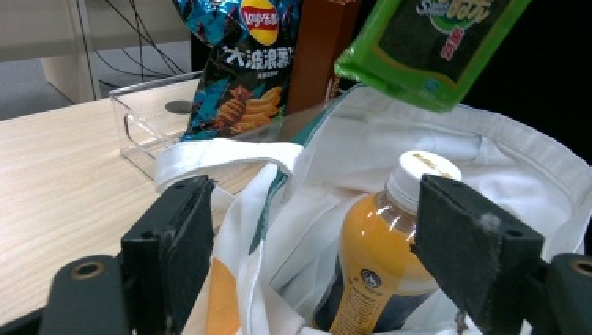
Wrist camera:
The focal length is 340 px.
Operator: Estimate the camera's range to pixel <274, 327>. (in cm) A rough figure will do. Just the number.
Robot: 21
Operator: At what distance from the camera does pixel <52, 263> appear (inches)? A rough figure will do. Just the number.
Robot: 11
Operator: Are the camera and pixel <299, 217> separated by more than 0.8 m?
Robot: No
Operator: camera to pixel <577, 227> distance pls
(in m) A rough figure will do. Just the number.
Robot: 0.23
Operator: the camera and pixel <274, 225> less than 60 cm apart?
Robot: Yes
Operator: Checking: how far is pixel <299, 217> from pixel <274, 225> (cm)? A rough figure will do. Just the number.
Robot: 3
